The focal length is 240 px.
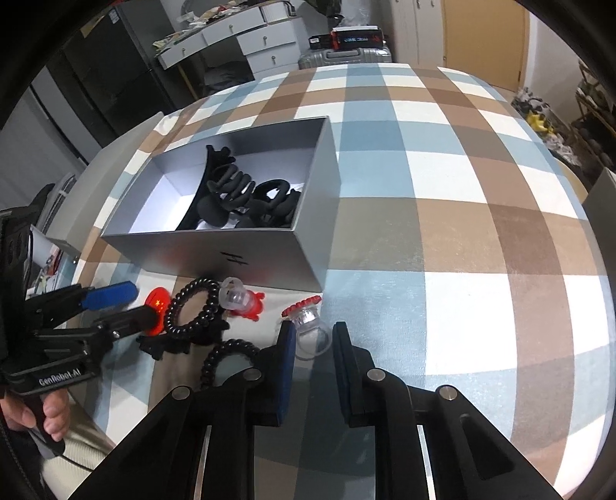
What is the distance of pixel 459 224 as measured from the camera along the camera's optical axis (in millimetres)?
146

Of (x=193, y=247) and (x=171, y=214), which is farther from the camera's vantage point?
(x=171, y=214)

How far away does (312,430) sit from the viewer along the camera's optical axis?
10.8 cm

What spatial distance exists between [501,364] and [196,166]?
28.0 cm

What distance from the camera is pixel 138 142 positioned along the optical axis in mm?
338

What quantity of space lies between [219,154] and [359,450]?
0.708 ft

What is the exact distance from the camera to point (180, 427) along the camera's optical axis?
4.8cm

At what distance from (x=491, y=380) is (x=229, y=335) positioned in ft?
0.545

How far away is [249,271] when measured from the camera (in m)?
0.136

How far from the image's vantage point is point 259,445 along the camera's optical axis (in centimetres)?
10.8

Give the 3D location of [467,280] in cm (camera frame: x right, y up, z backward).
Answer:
(9.6, -0.8, -12.8)

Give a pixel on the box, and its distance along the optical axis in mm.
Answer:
(239,258), 121 mm

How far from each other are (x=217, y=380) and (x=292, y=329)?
0.072 metres

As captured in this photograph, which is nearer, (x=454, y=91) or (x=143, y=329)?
(x=143, y=329)

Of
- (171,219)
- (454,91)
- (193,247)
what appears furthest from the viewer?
(454,91)

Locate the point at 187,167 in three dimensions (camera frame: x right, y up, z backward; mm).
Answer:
(-121, 95, -188)

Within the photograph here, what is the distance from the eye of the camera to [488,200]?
0.490 ft

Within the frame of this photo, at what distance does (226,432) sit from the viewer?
1.93 inches
